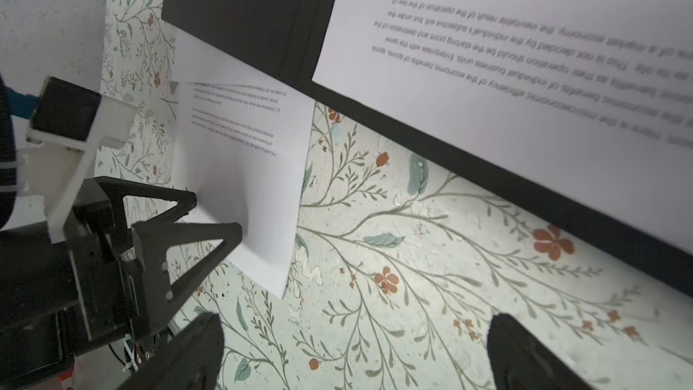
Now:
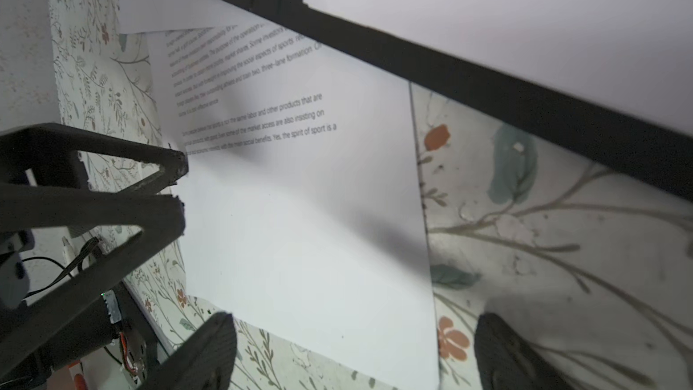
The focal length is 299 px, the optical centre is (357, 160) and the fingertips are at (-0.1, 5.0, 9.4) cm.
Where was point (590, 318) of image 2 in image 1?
[453, 254]
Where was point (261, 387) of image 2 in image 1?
[261, 349]
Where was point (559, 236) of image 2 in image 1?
[438, 210]
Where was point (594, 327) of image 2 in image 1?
[455, 259]
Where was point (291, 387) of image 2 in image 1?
[285, 343]
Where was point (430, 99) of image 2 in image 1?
[379, 138]
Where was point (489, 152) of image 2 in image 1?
[407, 167]
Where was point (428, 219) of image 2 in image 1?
[377, 207]
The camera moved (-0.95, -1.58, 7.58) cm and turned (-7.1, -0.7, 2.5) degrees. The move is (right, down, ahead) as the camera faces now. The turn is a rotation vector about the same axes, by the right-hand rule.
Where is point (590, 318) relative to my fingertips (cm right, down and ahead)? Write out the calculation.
Match in image 1: (453, 254)
Lens distortion: small
Without the rotation = (453, 254) rotated by (7.1, 0.7, -2.5) degrees = (457, 211)
Parallax in x = 457 - 590 = -133 px
Pixels from centre = 457 - 357 = 100 px
Depth = (focal length * move right - pixels from centre * move ahead) / parallax = (299 * (-0.95) - 100 * 7.58) / (-133) = (-284.05 - 758) / (-133) = -1042.05 / (-133) = 7.8 cm
Right of the camera: about 6.1 cm
Down from the camera: about 3.9 cm
From the fingertips = (right, down, depth) - fingertips = (6.1, 3.9, 7.8) - (-0.1, 5.0, 9.4) = (6.2, -1.1, -1.6) cm
Is that point where the fingertips would close? no
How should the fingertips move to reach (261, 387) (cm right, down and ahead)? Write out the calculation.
Match in image 1: (261, 349)
Lens distortion: small
Without the rotation = (261, 349) rotated by (7.1, 0.7, -2.5) degrees = (278, 304)
Parallax in y = 304 - 387 = -83 px
Pixels from centre = 304 - 160 = 144 px
Depth = (focal length * move down - pixels from centre * move ahead) / parallax = (299 * (-1.58) - 144 * 7.58) / (-83) = (-472.42 - 1091.52) / (-83) = -1563.94 / (-83) = 18.8 cm
Right of the camera: about -6.1 cm
Down from the camera: about 13.4 cm
From the fingertips = (right, down, depth) - fingertips = (-6.1, 13.4, 18.8) - (-0.1, 5.0, 9.4) = (-6.0, 8.4, 9.4) cm
Is that point where the fingertips would close? no
